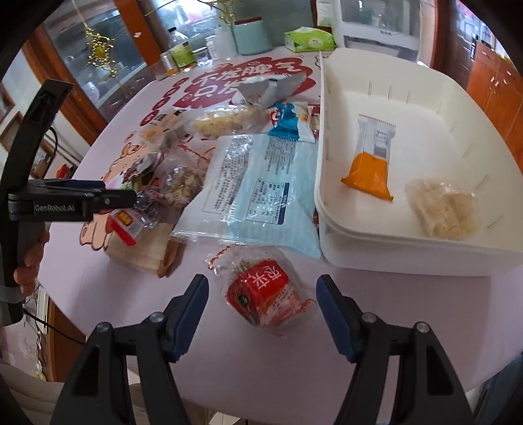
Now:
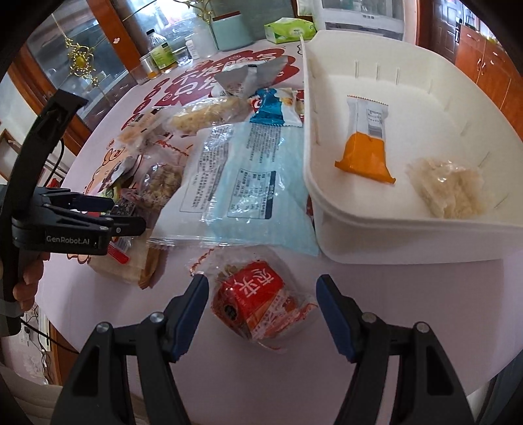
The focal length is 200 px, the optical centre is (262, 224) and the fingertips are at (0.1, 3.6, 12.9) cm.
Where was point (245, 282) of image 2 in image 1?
[257, 276]
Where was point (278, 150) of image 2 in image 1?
[292, 163]
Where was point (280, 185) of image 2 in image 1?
[292, 196]
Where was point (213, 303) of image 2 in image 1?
[228, 292]
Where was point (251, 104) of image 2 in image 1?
[269, 115]
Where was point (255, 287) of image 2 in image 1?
[266, 281]
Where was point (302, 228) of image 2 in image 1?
[308, 234]
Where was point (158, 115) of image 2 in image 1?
[181, 116]
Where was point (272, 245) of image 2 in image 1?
[282, 247]
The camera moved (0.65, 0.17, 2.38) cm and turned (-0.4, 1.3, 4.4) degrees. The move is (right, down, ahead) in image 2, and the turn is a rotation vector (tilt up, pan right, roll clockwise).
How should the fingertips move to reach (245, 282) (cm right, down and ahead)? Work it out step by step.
In image 1: (257, 276)
Lens distortion: too large to triangulate
Depth by eye ≈ 11.6 cm
Right of the camera = (x - centre x) · depth / focal length = (245 - 262) · 11.6 / 200 = -1.0 cm
Down from the camera = (y - centre y) · depth / focal length = (282 - 224) · 11.6 / 200 = 3.4 cm
Offset = (right, down, depth) - fingertips = (-1.0, 3.4, 11.6) - (0.1, 3.6, 12.9) = (-1.1, -0.2, -1.3) cm
Between the fingers? yes
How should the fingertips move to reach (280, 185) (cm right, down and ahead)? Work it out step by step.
In image 1: (292, 196)
Lens distortion: small
Without the rotation = (292, 196) rotated by (0.4, -1.3, -4.4) degrees = (285, 193)
Shift in y = 193 - 185 = 8 px, too small to triangulate
Depth by eye ≈ 14.0 cm
Right of the camera = (x - centre x) · depth / focal length = (280 - 262) · 14.0 / 200 = 1.3 cm
Down from the camera = (y - centre y) · depth / focal length = (185 - 224) · 14.0 / 200 = -2.7 cm
Offset = (right, down, depth) - fingertips = (1.3, -2.7, 14.0) - (0.1, 3.6, 12.9) = (1.2, -6.3, 1.1) cm
Between the fingers? no
